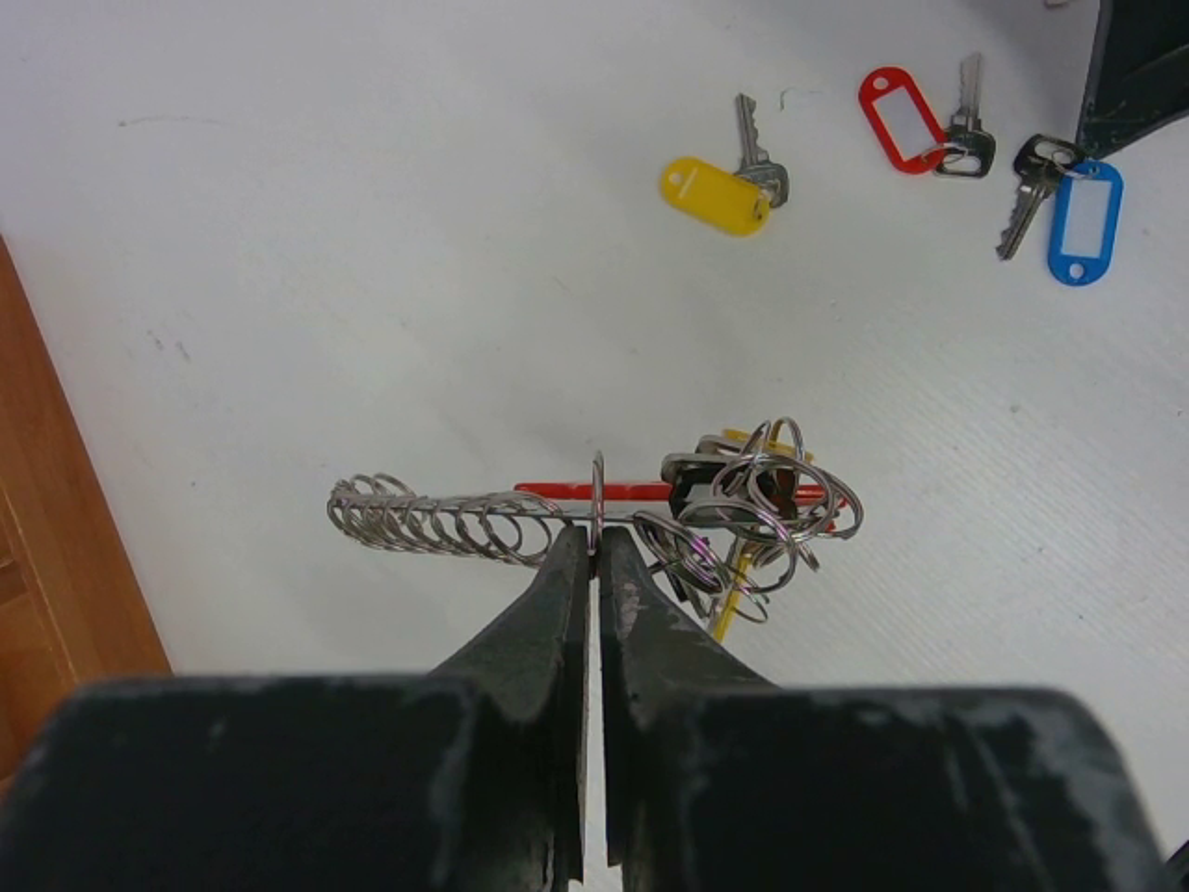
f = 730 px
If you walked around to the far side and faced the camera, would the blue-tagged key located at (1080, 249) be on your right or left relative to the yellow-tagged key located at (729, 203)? left
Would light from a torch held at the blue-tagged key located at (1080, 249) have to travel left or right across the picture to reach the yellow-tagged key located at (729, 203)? left
